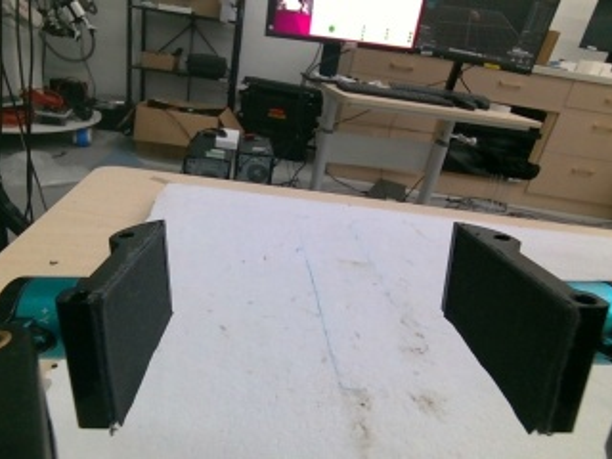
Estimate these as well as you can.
<question>Pixel [576, 52] or pixel [595, 350], which one's closer? Return JSON.</question>
<answer>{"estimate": "pixel [595, 350]"}</answer>
<question>Camera-to-pixel [297, 71] range in m? Return JSON.</question>
<answer>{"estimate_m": 3.21}</answer>
<question>what is distance of pixel [182, 136] to the camera
Answer in m. Return JSON.</question>
<answer>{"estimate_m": 2.53}</answer>
<question>Is distance camera to pixel [146, 58] smaller than 1m? Return JSON.</question>
<answer>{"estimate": false}</answer>
<question>Which is closer to where the photo was taken from, pixel [186, 27] or pixel [230, 131]? Return JSON.</question>
<answer>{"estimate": "pixel [230, 131]"}</answer>
